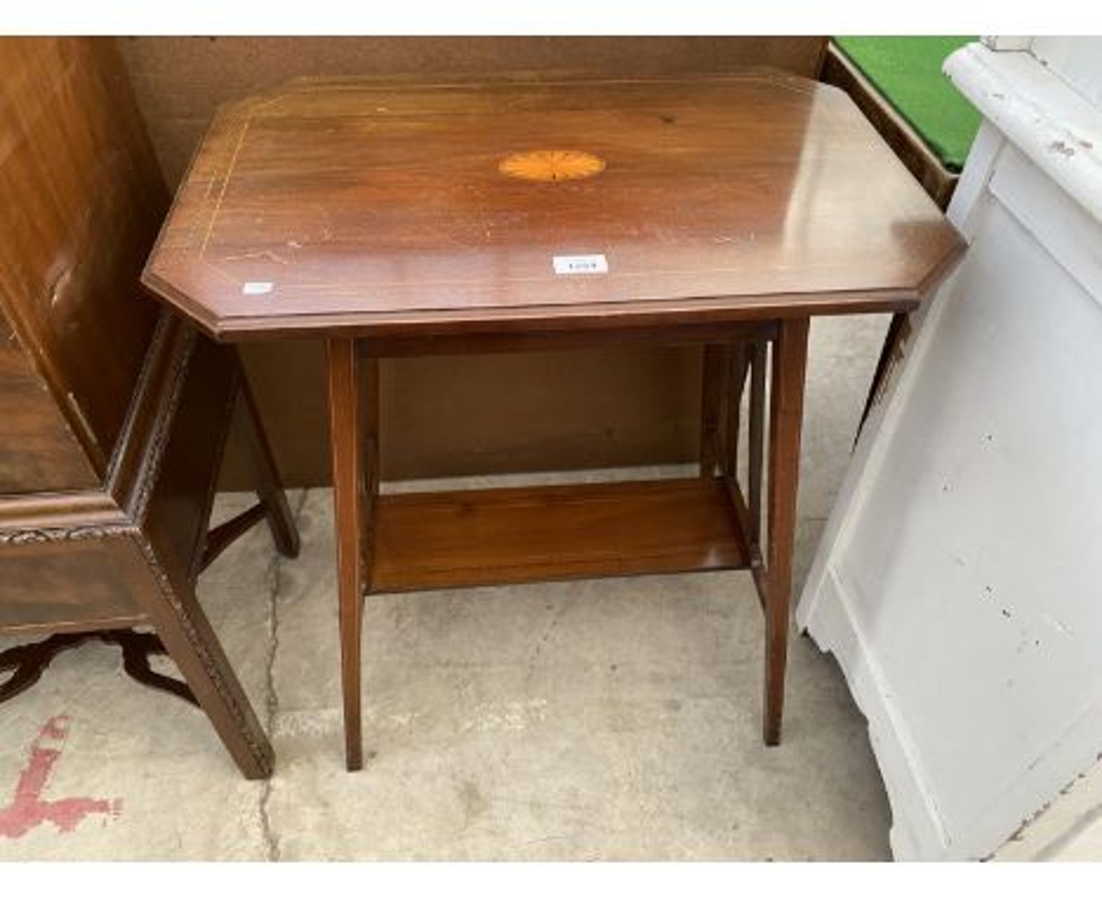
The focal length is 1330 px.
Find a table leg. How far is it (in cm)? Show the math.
Pixel: (782, 507)
Edges: (773, 743), (792, 319)
Size in the image = √((792 - 773)² + (743 - 319)²) = 424 px
True size ≈ 43.6 cm
Depth = focal length × true size / size in the image = 1330 × 43.6 / 424 = 136.8 cm
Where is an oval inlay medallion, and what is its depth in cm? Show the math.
Pixel: (552, 166)
Edges: (498, 166), (603, 166)
Size in the image = 603 - 498 = 105 px
True size ≈ 10.6 cm
Depth = focal length × true size / size in the image = 1330 × 10.6 / 105 = 134.3 cm
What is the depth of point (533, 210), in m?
1.26
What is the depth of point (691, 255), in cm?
120.6
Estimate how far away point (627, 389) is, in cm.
195.3
